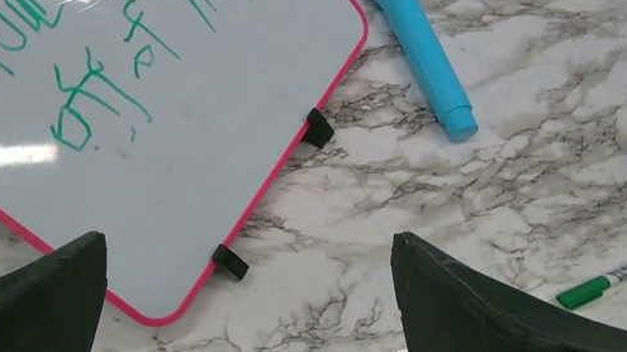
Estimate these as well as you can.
the whiteboard seen at column 105, row 51 approach depth from the gripper tips: 203 millimetres
hand lateral shift for the whiteboard seen at column 105, row 51: left by 106 millimetres
jaw tip to the green marker cap seen at column 575, row 298 distance: 333 millimetres
